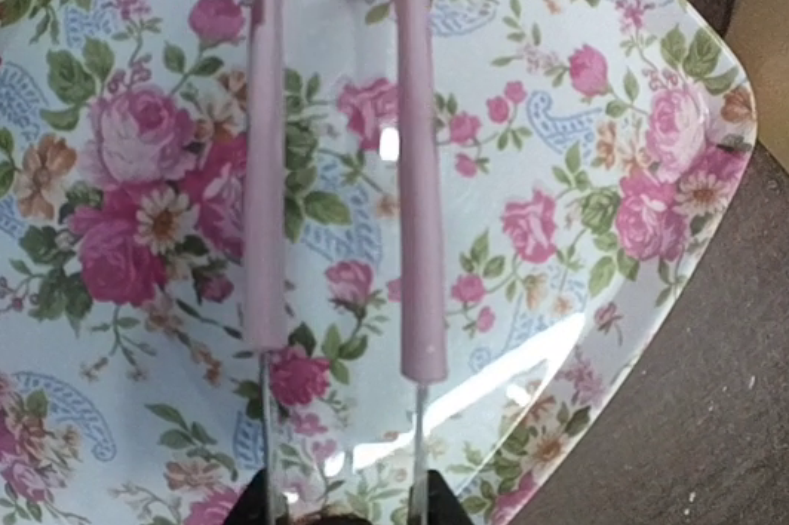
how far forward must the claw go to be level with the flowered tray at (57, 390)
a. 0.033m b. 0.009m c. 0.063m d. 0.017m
a.
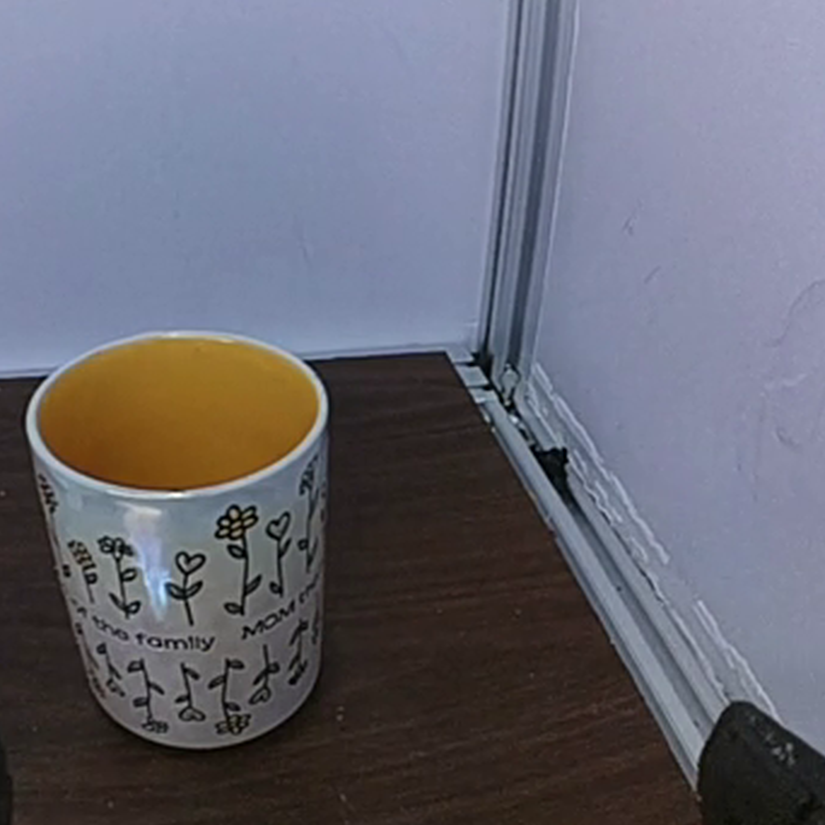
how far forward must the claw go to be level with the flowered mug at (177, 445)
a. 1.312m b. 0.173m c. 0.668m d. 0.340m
b.
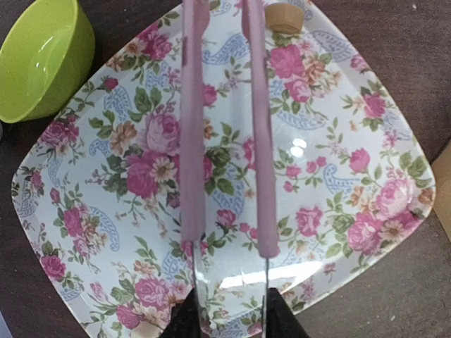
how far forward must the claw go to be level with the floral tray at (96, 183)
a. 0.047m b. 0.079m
b.
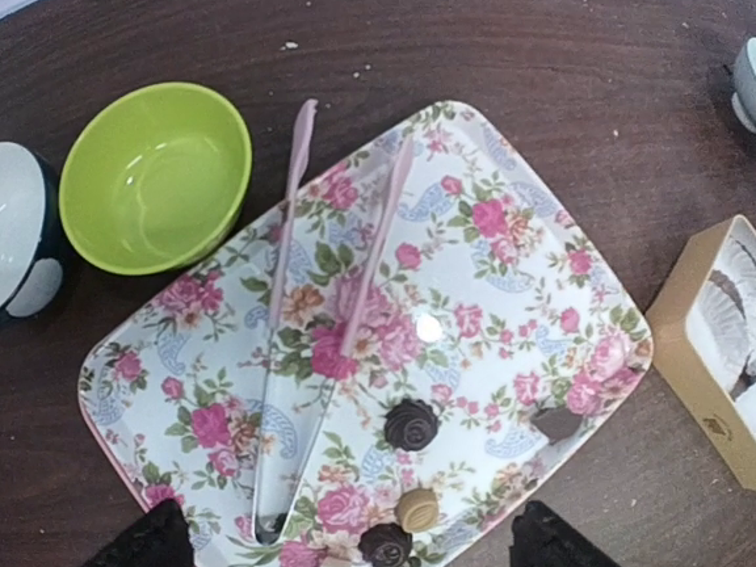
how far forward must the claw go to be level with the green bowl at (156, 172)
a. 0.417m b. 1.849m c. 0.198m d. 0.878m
c.
